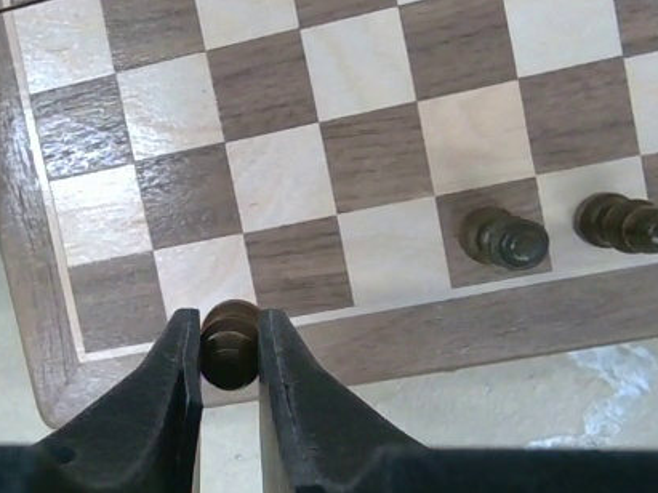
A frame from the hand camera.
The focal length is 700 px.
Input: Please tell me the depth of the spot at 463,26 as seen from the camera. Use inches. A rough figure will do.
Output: 9
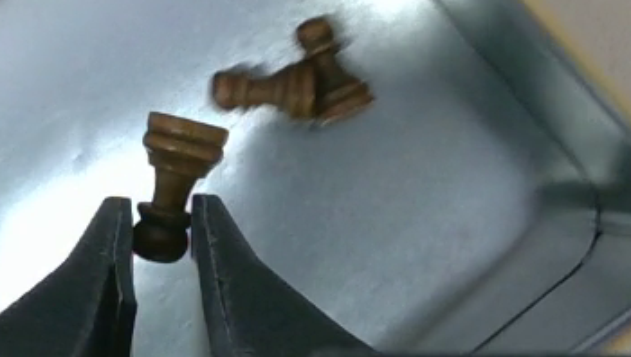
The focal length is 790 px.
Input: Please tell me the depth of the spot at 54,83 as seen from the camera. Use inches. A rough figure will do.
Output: 8
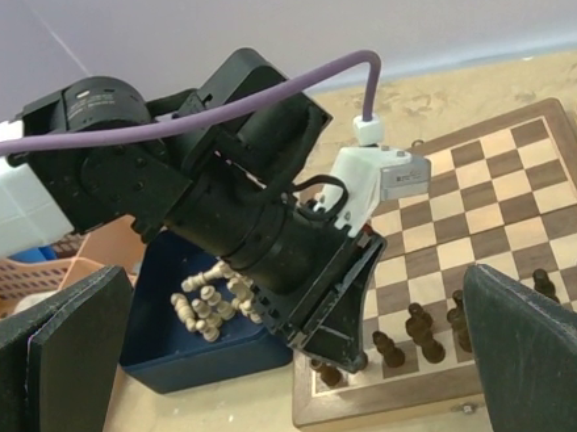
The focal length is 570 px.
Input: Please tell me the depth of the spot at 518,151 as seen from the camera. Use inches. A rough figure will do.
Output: 21
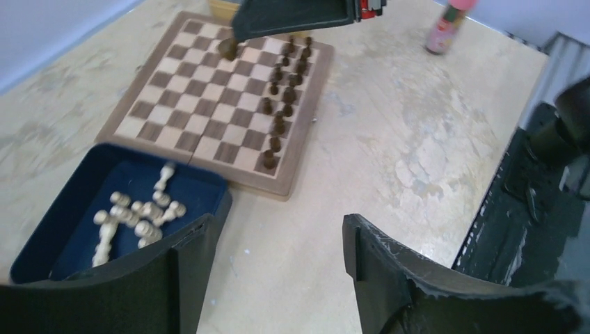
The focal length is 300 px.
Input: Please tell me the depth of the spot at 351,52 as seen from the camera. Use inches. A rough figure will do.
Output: 22
